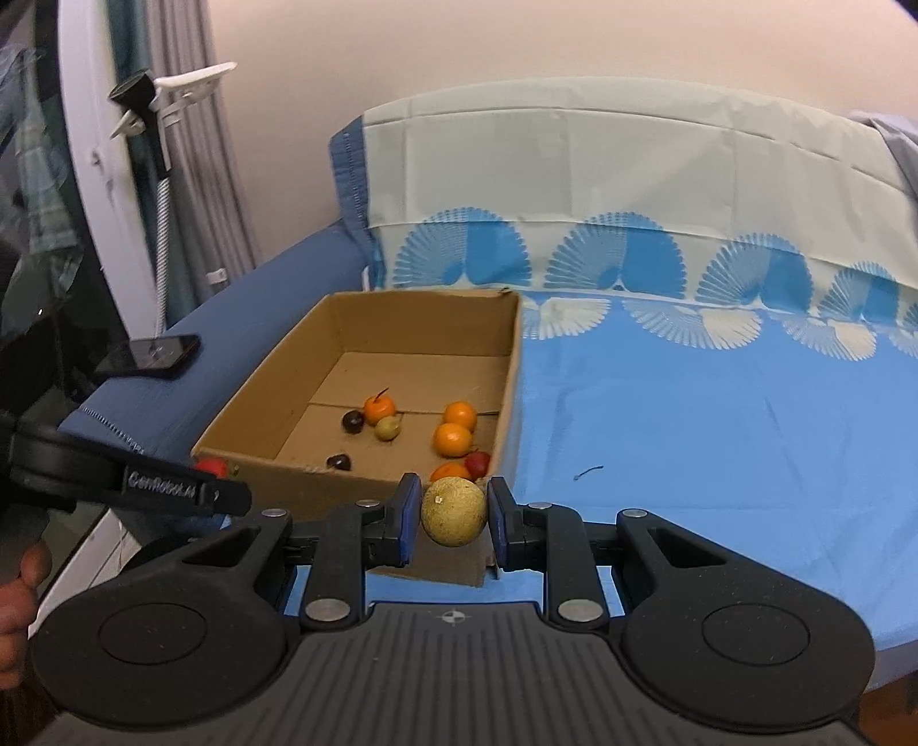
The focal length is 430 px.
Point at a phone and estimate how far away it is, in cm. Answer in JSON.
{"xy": [164, 356], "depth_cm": 43.1}
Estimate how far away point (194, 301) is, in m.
0.925
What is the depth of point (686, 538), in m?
0.076
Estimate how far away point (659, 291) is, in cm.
74.5
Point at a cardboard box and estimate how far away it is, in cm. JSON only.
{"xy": [431, 348], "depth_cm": 63.6}
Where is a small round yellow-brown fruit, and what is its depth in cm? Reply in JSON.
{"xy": [454, 506], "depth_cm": 12.3}
